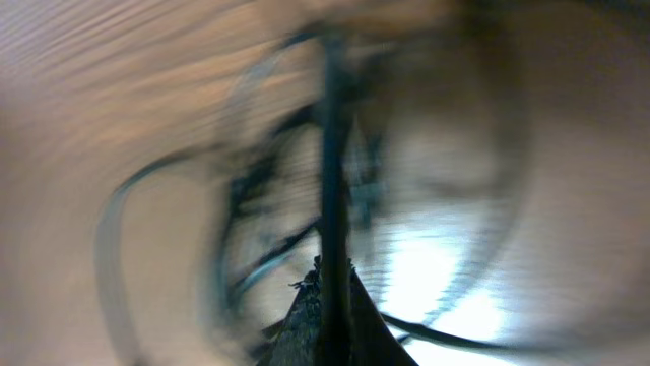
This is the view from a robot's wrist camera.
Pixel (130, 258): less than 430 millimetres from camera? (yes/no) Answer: yes
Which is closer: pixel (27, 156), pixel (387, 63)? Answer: pixel (387, 63)
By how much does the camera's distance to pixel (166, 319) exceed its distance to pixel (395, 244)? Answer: 77 millimetres
